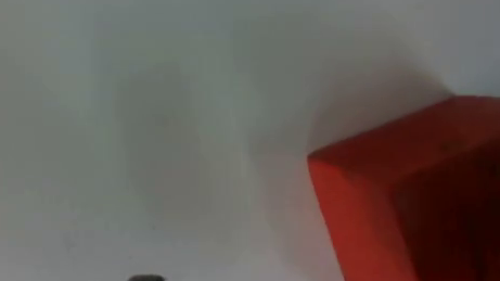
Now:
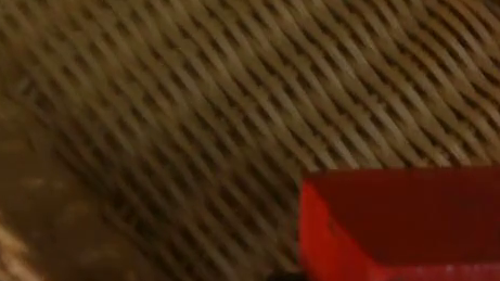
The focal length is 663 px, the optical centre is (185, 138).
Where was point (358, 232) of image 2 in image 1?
on the gripper
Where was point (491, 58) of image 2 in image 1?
out of view
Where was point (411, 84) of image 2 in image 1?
out of view
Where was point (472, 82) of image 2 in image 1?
out of view
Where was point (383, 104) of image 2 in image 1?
out of view
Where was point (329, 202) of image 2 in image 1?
on the gripper
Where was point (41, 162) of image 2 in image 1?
out of view
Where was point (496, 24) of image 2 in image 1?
out of view
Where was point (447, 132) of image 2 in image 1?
out of view
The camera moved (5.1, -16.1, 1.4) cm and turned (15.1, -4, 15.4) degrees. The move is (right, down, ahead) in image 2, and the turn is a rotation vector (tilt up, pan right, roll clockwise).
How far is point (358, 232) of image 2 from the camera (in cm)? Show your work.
Same point in image 1: it moves with the camera, so can't triangulate
Depth by eye ≈ 9.1 cm
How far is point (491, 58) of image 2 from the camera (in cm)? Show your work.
Same point in image 1: out of view, so can't triangulate
Depth by eye ≈ 20.8 cm
